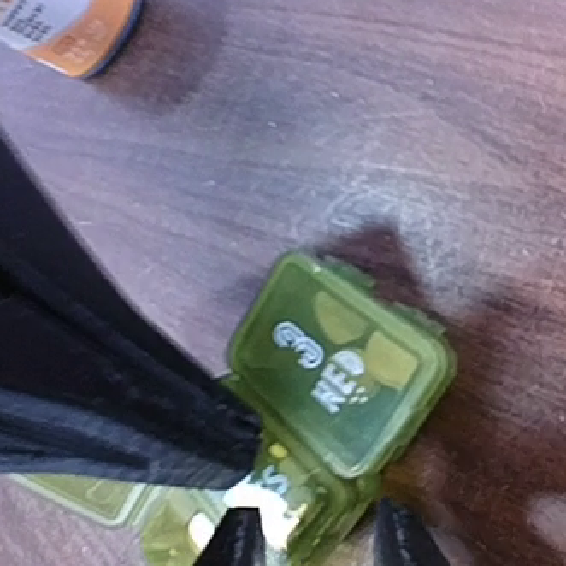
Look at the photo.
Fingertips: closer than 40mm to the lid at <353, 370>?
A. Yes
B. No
A
